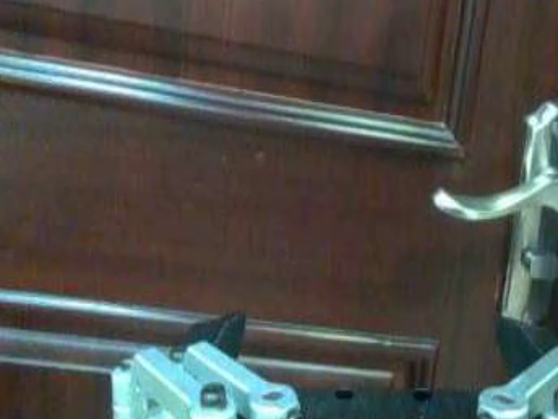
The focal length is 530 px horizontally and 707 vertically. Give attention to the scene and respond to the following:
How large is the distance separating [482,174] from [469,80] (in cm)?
5.8

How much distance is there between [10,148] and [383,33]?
282 mm

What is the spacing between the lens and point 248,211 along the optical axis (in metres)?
0.413

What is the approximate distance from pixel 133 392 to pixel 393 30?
0.292m

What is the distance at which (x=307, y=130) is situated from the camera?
398 millimetres

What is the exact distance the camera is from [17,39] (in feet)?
1.290

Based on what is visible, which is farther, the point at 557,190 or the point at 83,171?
the point at 83,171

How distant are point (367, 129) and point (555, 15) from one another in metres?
0.160

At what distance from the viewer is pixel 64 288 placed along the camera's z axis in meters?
0.430

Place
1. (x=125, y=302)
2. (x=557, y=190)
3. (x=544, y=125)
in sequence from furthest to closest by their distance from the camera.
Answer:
(x=125, y=302) > (x=544, y=125) > (x=557, y=190)

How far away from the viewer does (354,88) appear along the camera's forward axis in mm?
393

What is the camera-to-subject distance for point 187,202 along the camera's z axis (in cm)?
41.3

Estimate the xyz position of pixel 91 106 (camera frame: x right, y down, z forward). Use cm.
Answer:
(-13.5, -5.8, 39.9)

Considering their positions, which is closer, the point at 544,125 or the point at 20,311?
the point at 544,125

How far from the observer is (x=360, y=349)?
436 millimetres

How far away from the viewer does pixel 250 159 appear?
15.93 inches

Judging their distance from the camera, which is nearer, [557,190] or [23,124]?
[557,190]

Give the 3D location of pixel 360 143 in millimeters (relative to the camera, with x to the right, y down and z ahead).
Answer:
(64, -38, 399)

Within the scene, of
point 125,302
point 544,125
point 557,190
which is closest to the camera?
point 557,190

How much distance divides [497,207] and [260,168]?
17.7cm

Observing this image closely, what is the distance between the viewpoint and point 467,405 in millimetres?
129

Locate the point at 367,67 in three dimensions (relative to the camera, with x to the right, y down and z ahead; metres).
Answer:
(0.068, -0.081, 0.389)

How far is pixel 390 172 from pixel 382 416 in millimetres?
286
